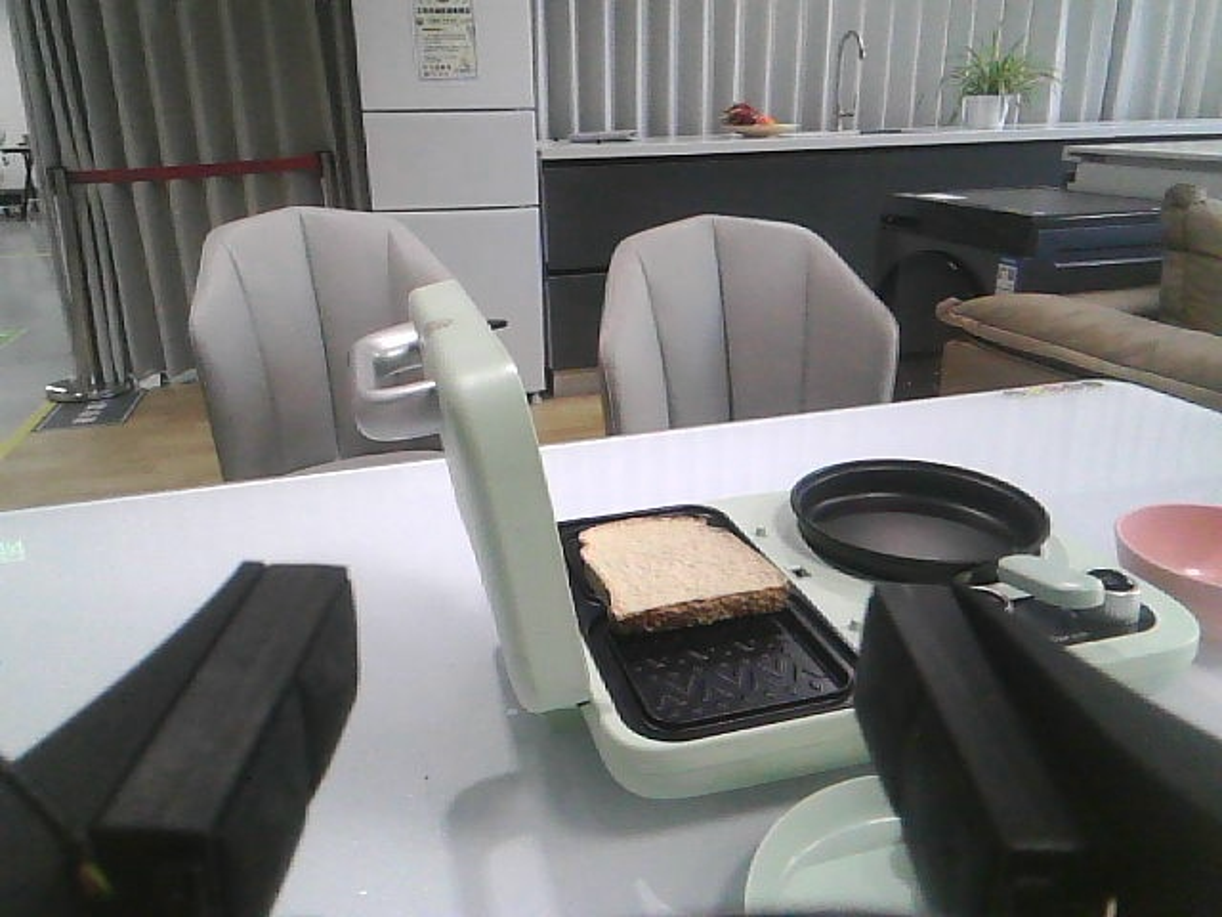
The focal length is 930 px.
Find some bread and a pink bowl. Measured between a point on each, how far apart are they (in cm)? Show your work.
Bread: pixel (663, 572), depth ≈ 55.9 cm
Pink bowl: pixel (1169, 543), depth ≈ 67.0 cm
Offset across the image ≈ 36.5 cm
Depth offset = 67.0 - 55.9 = 11.1 cm
Straight-line distance = √(offset across the image² + depth offset²) = √(36.5² + 11.1²) = 38.2 cm
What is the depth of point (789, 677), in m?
0.49
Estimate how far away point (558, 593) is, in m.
0.39
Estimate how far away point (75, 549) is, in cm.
77.3
